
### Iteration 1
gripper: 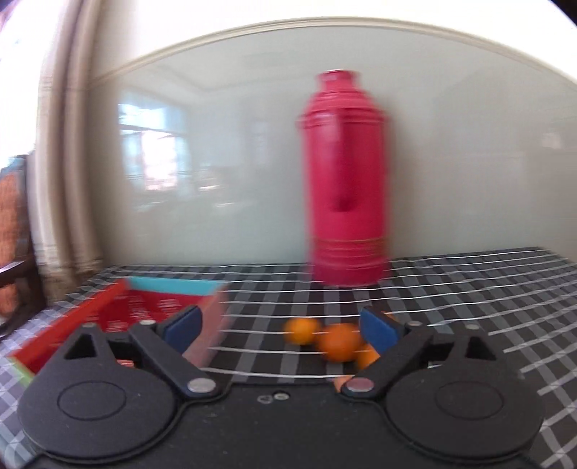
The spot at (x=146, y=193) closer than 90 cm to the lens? Yes

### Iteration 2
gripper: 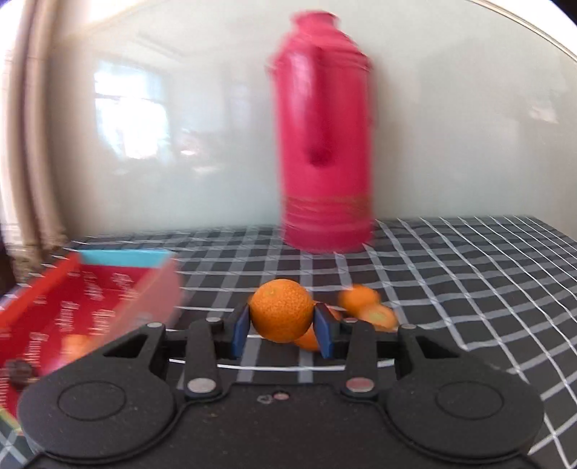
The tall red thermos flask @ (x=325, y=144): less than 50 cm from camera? Yes
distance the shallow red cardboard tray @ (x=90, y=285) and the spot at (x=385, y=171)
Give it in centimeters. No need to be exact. Roughly 52 cm
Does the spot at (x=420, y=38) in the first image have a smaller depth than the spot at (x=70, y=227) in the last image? Yes
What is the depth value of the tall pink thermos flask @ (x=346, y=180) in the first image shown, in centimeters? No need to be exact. Roughly 37 cm
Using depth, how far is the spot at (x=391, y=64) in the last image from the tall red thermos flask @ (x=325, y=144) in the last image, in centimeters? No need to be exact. Roughly 27 cm
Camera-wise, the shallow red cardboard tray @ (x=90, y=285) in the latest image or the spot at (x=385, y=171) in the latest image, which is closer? The shallow red cardboard tray @ (x=90, y=285) in the latest image
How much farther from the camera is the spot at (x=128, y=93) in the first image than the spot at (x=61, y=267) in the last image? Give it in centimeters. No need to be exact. 27 cm
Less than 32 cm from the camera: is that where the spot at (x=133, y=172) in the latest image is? No
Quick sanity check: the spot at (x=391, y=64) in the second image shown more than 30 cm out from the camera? Yes
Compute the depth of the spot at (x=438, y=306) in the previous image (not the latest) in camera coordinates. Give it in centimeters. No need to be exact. Roughly 32 cm
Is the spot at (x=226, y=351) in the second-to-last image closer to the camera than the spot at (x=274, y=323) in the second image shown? No
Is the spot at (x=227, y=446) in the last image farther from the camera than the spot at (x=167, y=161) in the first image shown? No
